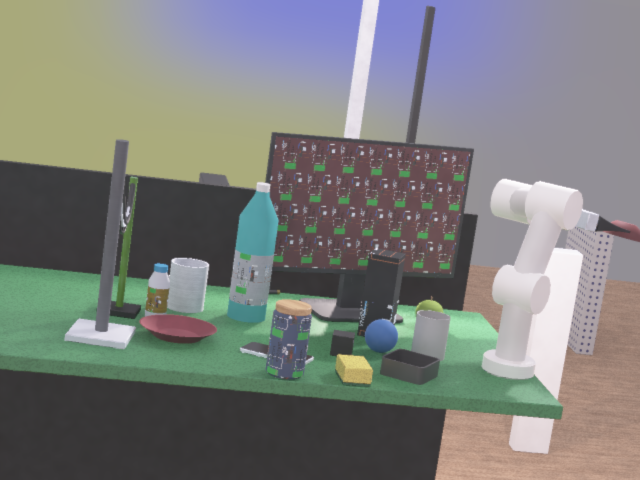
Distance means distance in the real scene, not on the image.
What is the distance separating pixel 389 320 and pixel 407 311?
0.317 meters

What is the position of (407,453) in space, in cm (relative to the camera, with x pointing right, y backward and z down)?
(23.7, -405.2, 57.8)

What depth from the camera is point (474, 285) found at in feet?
25.147

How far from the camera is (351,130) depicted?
655.6 cm

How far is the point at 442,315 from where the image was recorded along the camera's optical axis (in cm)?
331.1

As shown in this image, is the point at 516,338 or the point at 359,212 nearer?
the point at 516,338

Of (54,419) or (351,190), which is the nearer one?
(351,190)

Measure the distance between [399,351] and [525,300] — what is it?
289 mm

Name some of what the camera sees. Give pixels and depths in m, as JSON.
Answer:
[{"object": "bowl", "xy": [631, 228], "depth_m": 3.525}, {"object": "mug", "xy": [431, 333], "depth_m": 3.254}]

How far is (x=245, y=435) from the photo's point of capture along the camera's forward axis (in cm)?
397.9

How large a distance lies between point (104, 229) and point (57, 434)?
562 mm

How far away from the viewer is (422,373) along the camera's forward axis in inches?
121.15

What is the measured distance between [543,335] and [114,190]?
2.418 m

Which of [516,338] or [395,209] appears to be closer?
[516,338]

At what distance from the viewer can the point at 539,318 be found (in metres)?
5.078

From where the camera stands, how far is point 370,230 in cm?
355.2

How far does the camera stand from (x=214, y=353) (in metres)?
3.098

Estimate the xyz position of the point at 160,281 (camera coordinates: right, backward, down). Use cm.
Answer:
(-34.9, -327.3, 9.1)
